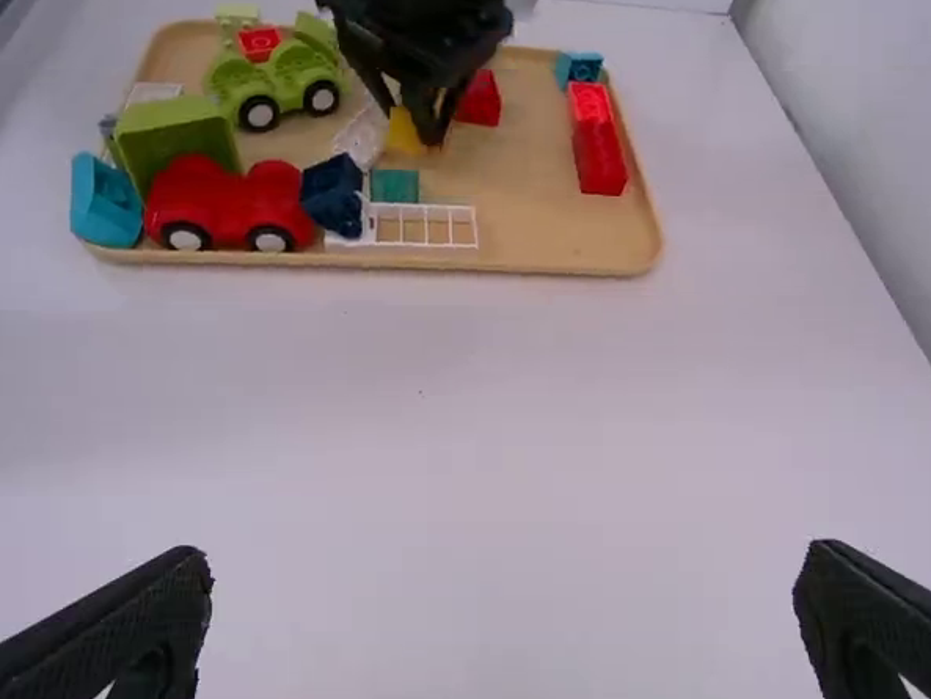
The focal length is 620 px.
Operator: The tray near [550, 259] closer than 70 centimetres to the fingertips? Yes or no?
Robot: Yes
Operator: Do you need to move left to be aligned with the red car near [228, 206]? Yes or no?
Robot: Yes
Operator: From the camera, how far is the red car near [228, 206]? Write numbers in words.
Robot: Thirty-six centimetres
